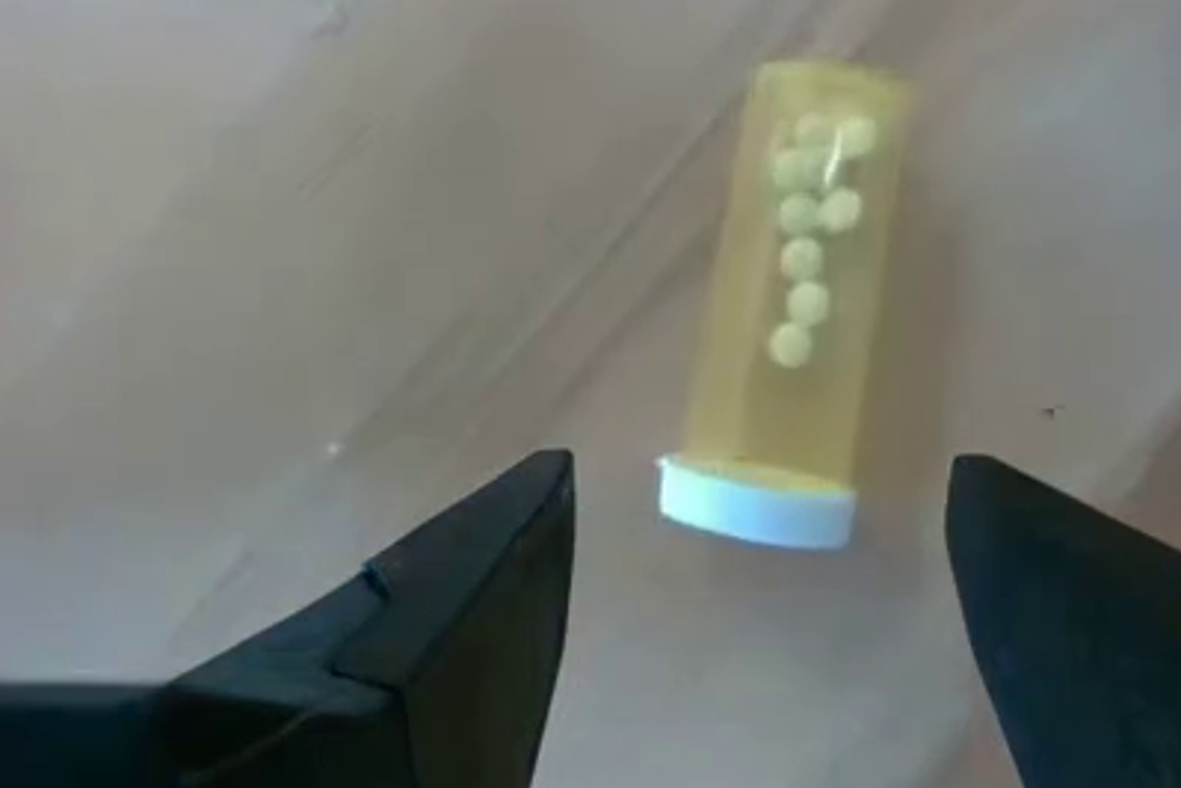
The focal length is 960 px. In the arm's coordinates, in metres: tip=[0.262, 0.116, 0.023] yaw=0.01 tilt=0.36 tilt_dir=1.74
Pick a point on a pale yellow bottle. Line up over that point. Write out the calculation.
Pale yellow bottle: at (762, 469)
Where the gripper would land: (774, 459)
Gap right in the image ≈ -0.002 m
Gap up in the image ≈ -0.002 m
Image right, in the arm's axes = (cos(yaw), sin(yaw)) = (cos(0.01), sin(0.01)) = (1.000, 0.010)
Image up, in the arm's axes = (-sin(yaw), cos(yaw)) = (-0.010, 1.000)
Move = gap right × image right + gap up × image up = -0.002 × (1.000, 0.010) + (-0.002) × (-0.010, 1.000) = (-0.002, -0.002) m
New position = tip + move = (0.262, 0.116) + (-0.002, -0.002) = (0.260, 0.114) m
Length of the move = √((-0.002)² + (-0.002)²) = 0.003 m
Lined up to begin with (within 0.02 m)? 0.003 < 0.02, so yes
